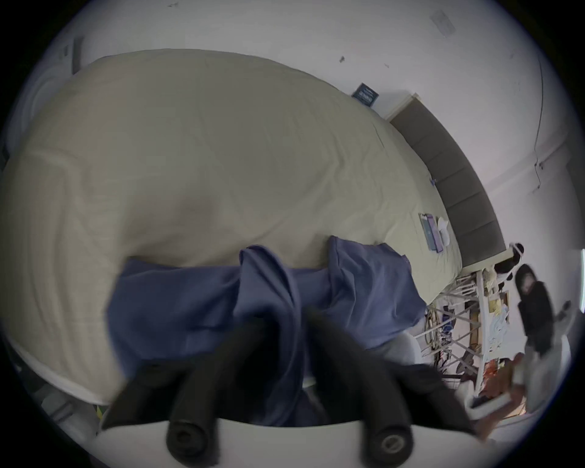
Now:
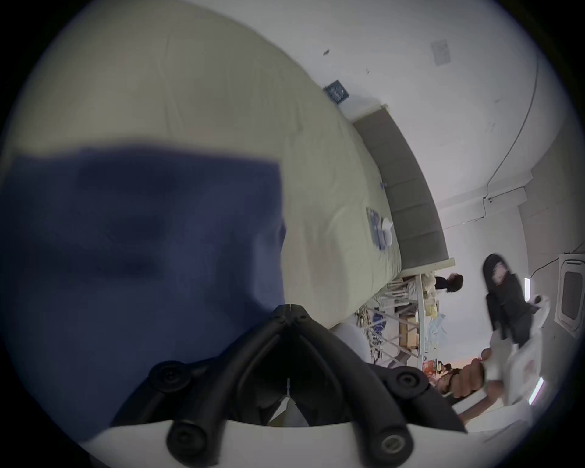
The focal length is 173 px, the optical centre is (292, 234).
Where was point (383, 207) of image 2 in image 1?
[437, 206]
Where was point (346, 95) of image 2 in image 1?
[376, 95]
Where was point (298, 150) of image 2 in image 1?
[344, 185]
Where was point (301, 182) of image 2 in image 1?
[352, 217]
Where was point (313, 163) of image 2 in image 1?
[360, 192]
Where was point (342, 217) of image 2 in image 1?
[393, 235]
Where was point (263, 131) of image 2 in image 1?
[311, 181]
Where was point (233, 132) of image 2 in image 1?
[289, 194]
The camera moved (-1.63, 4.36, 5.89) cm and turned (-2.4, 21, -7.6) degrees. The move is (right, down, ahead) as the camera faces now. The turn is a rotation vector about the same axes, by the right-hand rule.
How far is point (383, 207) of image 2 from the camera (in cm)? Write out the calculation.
Match in image 1: (437, 206)
Lens distortion: too large to triangulate
Depth ≈ 80.4 cm
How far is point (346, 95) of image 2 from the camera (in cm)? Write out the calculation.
Match in image 1: (376, 95)
Lens distortion: too large to triangulate
Depth ≈ 93.2 cm
